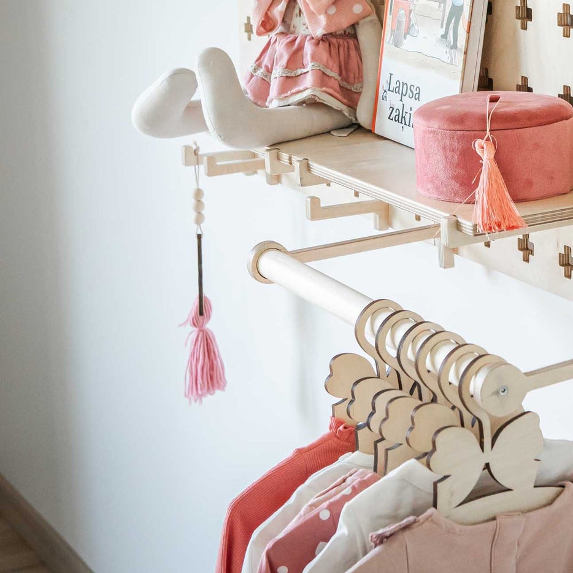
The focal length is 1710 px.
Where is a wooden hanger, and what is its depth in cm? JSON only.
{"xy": [489, 455], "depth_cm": 128.3}
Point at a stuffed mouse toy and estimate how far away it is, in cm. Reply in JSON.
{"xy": [292, 7], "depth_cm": 169.6}
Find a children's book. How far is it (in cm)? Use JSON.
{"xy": [432, 11], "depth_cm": 157.1}
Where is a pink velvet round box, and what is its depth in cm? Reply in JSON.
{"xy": [515, 137], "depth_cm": 139.5}
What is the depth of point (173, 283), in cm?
232.8
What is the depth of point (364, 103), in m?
1.663
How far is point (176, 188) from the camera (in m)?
2.265
